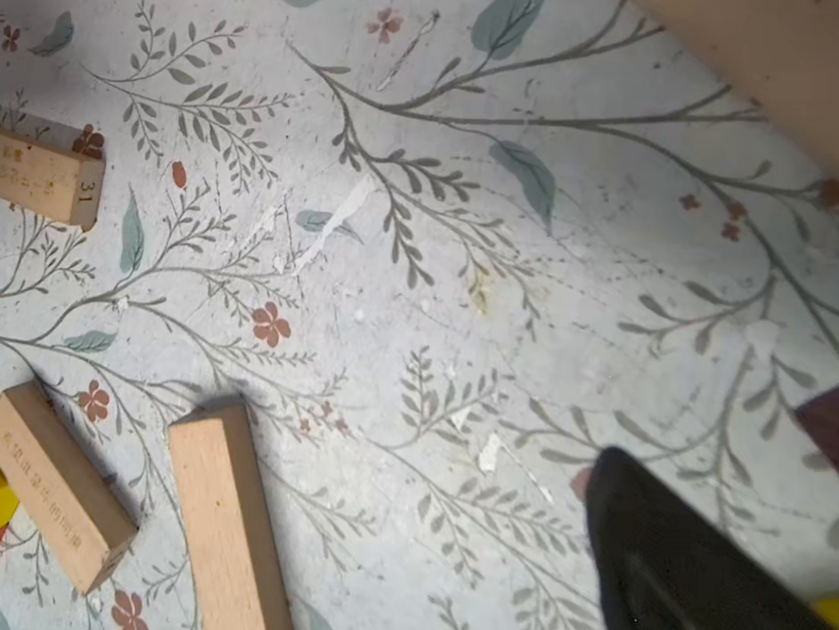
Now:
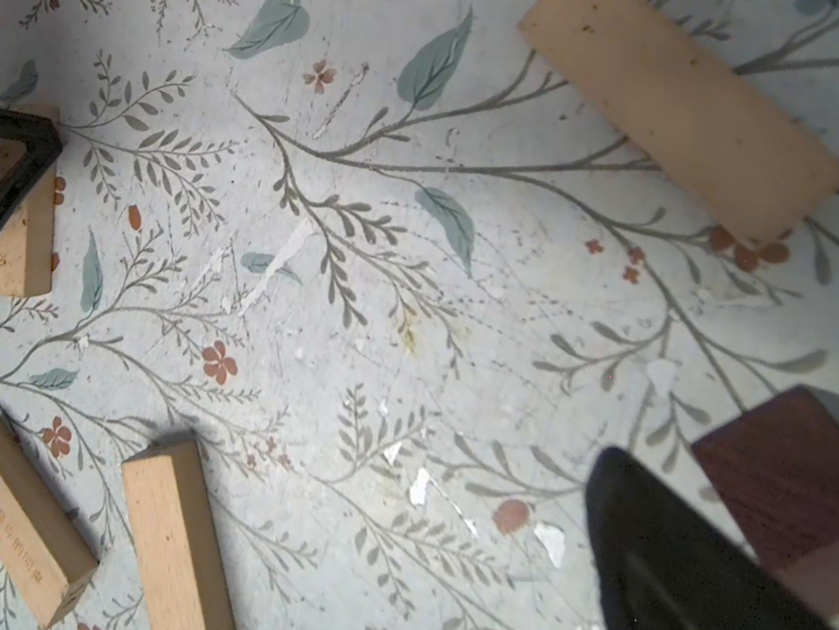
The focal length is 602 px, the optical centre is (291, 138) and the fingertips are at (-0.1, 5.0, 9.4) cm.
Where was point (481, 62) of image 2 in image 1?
[566, 9]
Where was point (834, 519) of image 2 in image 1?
out of view
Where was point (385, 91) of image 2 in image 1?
[457, 40]
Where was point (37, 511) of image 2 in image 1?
[74, 476]
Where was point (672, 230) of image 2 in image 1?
[778, 184]
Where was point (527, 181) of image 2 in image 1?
[615, 134]
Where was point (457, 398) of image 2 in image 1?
[533, 361]
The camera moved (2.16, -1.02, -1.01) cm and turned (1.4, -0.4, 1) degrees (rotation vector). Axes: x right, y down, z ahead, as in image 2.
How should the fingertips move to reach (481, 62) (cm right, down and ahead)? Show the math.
Match in image 1: (566, 9)
Lens distortion: small
With the camera's turn undone = (566, 9) rotated by (-1.4, 0.4, -1) degrees = (568, 19)
Disparity in x = 568 - 481 = 87 px
Pixels from centre = 568 - 291 = 277 px
Depth = (focal length * move right - pixels from centre * move ahead) / disparity = (602 * 2.16 - 277 * (-1.01)) / 87 = (1300.32 - (-279.77)) / 87 = 1580.09 / 87 = 18.2 cm
Right of the camera: about 5.8 cm
Down from the camera: about -2.1 cm
Offset = (right, down, depth) - fingertips = (5.8, -2.1, 18.2) - (-0.1, 5.0, 9.4) = (5.9, -7.1, 8.8) cm
If I closed now, would that point be between the fingertips? no
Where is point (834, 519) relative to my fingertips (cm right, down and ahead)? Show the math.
Match in image 1: out of view, so can't triangulate
Depth: about 12.4 cm
Right of the camera: about 11.3 cm
Down from the camera: about 7.4 cm
Offset = (right, down, depth) - fingertips = (11.3, 7.4, 12.4) - (-0.1, 5.0, 9.4) = (11.4, 2.4, 3.0) cm
If I closed now, would that point be between the fingertips? no
